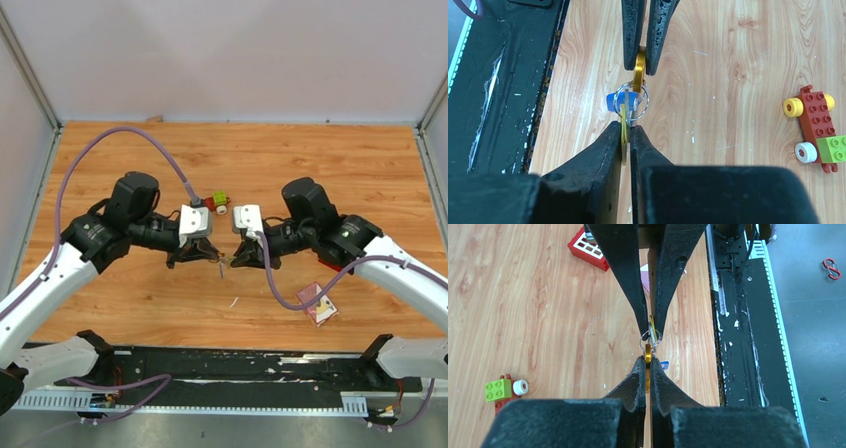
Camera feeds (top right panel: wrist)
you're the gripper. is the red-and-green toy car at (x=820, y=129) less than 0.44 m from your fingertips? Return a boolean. true
